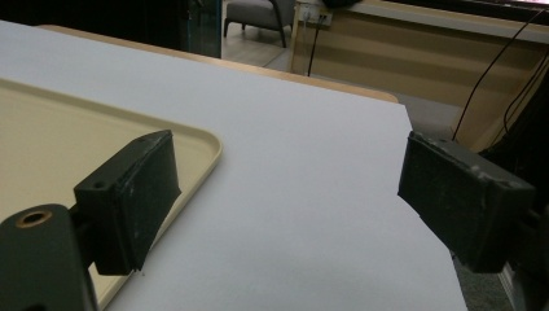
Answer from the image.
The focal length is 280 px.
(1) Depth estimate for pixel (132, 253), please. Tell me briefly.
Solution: Depth: 74 mm.
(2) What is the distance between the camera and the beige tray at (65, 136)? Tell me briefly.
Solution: Close to 264 mm.
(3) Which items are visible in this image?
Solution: A beige tray, a white-covered table, gripper jaws, a chair, a wall socket and cables.
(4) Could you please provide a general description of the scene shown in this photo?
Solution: The photo shows a table with a white covering, and a beige tray lies on its left side. The two dark jaws of an open gripper extend into view from the left and right edges. In the background, there are a grey chair, a wall socket and some dark cables.
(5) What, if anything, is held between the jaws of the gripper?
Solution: Nothing; the gripper is open and empty.
